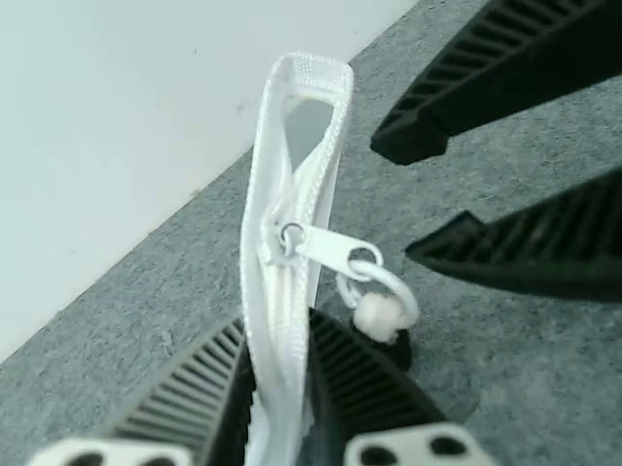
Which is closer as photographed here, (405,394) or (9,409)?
(405,394)

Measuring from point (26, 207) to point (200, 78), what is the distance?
0.218 meters

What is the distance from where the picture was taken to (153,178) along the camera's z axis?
19.19 inches

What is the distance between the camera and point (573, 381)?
0.213 metres

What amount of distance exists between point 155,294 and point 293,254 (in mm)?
296

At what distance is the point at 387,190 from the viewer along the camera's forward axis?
1.116ft

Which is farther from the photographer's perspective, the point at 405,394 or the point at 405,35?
the point at 405,35

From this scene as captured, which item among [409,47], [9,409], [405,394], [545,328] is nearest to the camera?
[405,394]

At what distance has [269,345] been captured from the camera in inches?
4.53

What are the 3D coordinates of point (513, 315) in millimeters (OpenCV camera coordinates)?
(112, 43, 243)

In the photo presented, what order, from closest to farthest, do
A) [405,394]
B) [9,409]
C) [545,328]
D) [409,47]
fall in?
[405,394]
[545,328]
[9,409]
[409,47]

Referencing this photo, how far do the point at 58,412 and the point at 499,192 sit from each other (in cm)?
37.2

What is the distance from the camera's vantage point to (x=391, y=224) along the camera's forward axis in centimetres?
31.8

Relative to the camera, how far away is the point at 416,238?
303 mm

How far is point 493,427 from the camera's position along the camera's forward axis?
0.704ft

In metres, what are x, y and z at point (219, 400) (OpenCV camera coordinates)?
(-0.019, 0.034, 0.091)

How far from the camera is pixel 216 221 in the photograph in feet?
1.349

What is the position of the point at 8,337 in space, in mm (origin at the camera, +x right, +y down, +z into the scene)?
(-308, 102, 447)

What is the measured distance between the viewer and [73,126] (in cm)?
42.3

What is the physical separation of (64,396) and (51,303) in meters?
0.136

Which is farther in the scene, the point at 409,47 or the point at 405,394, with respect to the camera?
the point at 409,47

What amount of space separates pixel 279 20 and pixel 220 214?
0.246 metres

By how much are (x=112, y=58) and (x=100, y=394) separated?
303 mm
